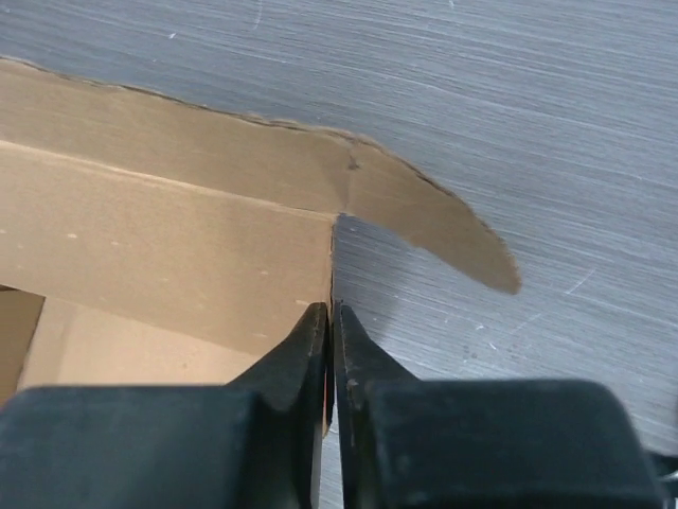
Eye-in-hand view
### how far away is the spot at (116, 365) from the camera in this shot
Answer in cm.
36.4 cm

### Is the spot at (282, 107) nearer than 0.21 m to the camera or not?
no

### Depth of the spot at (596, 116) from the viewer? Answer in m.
0.315 m

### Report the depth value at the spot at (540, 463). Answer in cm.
3.0 cm

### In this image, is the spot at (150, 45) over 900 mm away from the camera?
no

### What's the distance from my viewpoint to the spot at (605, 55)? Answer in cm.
31.5 cm

